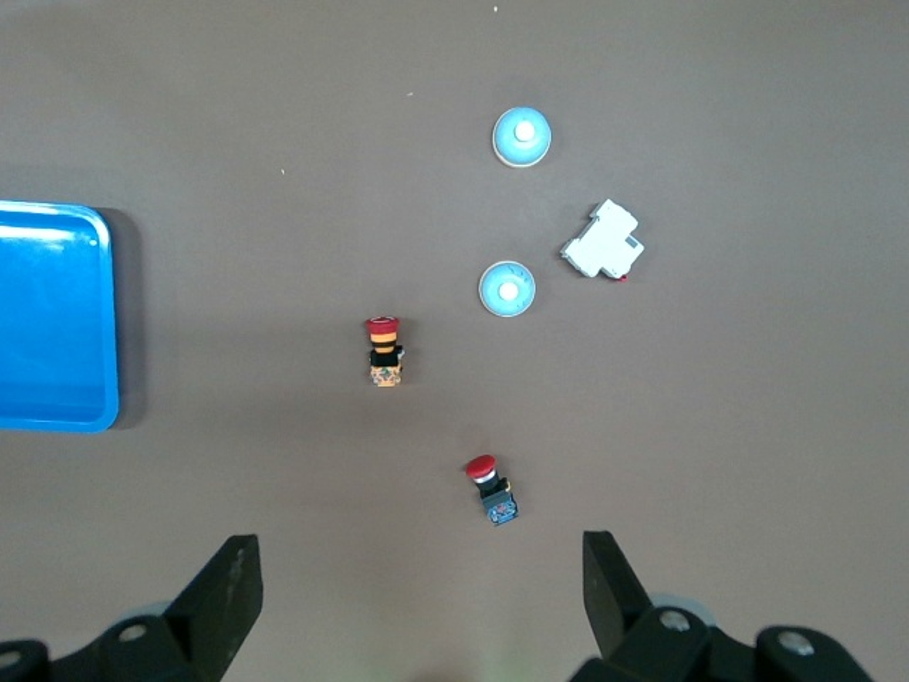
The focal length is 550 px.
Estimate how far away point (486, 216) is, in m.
0.629
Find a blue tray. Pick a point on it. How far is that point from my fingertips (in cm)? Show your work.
Where the fingertips would meet: at (421, 543), depth: about 16.4 cm
Blue tray: at (58, 330), depth: about 65.2 cm
Forward = object depth - fingertip depth = 65.2 - 16.4 = 48.8 cm
Right of the fingertips: about -46.7 cm
Down from the fingertips: about -7.5 cm
Distance = sqrt(forward^2 + right^2 + down^2) = sqrt(48.8^2 + (-46.7)^2 + (-7.5)^2) = 68.0 cm
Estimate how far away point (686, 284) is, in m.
0.637
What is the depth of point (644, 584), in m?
0.699
